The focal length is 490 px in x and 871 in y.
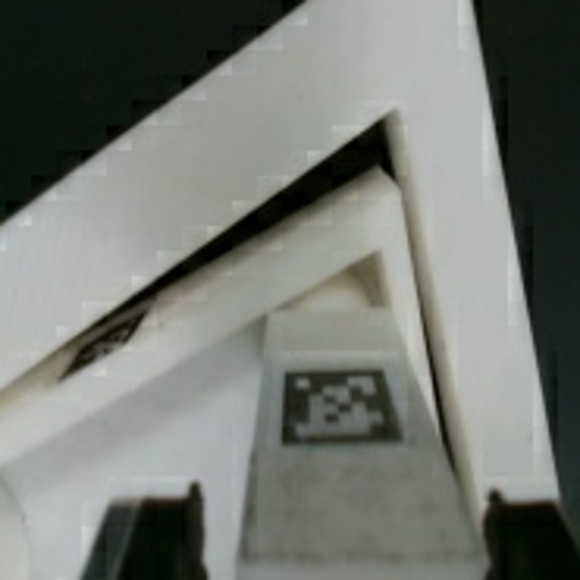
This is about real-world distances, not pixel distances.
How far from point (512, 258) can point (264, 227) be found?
0.064m

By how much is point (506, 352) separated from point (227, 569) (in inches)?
3.65

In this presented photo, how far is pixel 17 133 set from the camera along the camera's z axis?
0.471ft

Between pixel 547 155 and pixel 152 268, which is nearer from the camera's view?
pixel 152 268

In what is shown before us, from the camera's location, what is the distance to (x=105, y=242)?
4.70 inches

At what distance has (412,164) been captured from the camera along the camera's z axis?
11.6 cm

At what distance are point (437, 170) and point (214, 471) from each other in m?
0.085

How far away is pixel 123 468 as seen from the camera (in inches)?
6.15

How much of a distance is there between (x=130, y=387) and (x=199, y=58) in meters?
0.054

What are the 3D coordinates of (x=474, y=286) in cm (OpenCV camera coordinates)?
(4.5, 0.0, 11.9)

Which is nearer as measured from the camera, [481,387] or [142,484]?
[481,387]

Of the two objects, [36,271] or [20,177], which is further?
[20,177]

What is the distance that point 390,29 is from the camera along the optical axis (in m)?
0.112

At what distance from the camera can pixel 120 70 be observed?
0.141m

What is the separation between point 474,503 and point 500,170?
0.049 meters

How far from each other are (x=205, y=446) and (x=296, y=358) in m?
0.055

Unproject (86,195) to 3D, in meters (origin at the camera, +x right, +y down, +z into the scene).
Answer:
(-0.047, -0.012, 0.118)

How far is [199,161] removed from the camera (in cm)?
11.6

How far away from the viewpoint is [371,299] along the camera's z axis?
0.420 feet

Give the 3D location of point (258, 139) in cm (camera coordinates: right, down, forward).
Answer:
(-0.7, -2.0, 11.5)

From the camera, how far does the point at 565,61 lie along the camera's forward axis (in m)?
0.138
